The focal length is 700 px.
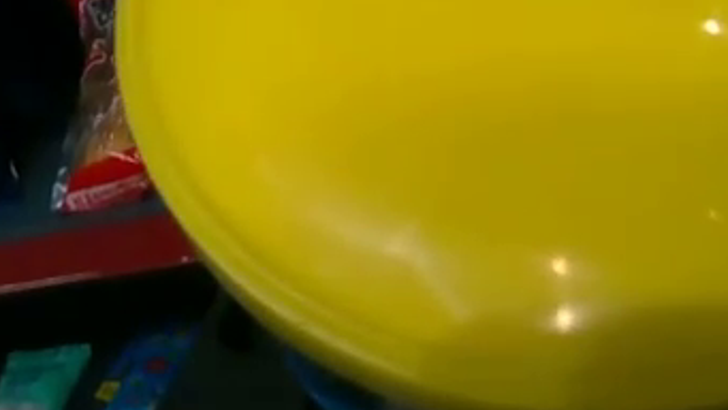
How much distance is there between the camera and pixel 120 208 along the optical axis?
1.844 feet

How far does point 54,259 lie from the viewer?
0.58 metres

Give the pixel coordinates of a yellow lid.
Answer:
(547, 90)

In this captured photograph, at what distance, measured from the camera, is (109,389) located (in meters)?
0.96

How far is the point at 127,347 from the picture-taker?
100.3 centimetres
